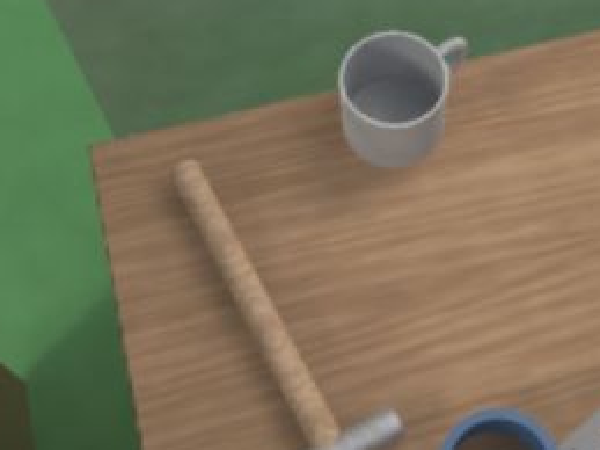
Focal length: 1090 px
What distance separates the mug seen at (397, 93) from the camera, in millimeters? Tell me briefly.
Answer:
About 963 millimeters.
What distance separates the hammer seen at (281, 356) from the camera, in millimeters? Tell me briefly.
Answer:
About 858 millimeters.
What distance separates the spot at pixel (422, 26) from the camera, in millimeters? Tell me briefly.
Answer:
About 1175 millimeters.
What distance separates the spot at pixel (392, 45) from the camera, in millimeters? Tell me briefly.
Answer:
About 918 millimeters.
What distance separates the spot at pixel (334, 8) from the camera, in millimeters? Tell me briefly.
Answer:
About 1107 millimeters.
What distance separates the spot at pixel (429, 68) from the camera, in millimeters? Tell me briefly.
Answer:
About 925 millimeters.
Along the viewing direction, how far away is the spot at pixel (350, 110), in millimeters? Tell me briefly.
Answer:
Estimated at 882 millimeters.
